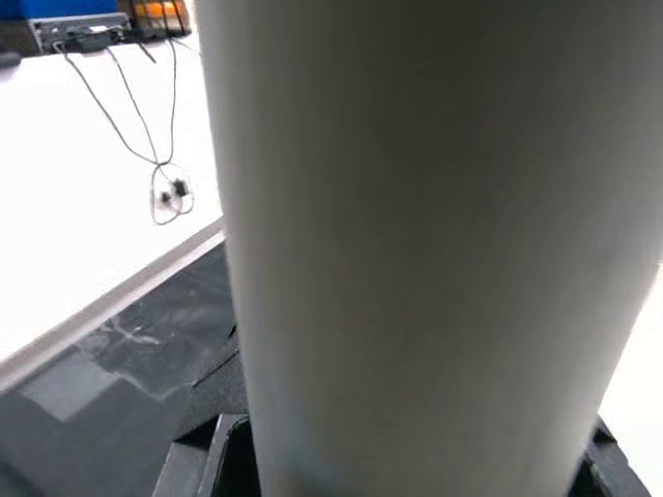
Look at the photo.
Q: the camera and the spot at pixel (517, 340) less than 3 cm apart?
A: Nope
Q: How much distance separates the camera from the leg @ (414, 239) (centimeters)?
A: The camera is 4.4 cm from the leg @ (414, 239).
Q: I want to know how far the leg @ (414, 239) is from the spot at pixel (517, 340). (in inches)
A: Approximately 0.7 in.
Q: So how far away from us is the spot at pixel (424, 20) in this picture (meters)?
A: Approximately 0.037 m.
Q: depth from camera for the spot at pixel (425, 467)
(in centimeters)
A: 5.7 cm.
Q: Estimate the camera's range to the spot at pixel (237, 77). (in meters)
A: Roughly 0.044 m.
